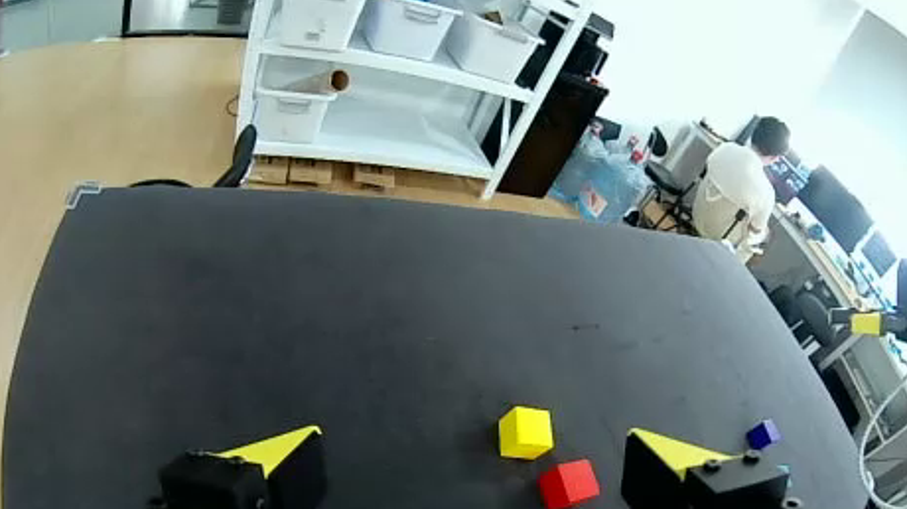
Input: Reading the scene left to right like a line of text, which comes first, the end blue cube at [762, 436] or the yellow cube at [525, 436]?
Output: The yellow cube.
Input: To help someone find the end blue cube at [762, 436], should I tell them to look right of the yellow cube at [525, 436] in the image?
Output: Yes.
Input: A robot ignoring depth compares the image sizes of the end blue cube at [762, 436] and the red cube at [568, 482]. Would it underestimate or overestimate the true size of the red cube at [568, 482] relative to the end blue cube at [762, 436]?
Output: Overestimate.
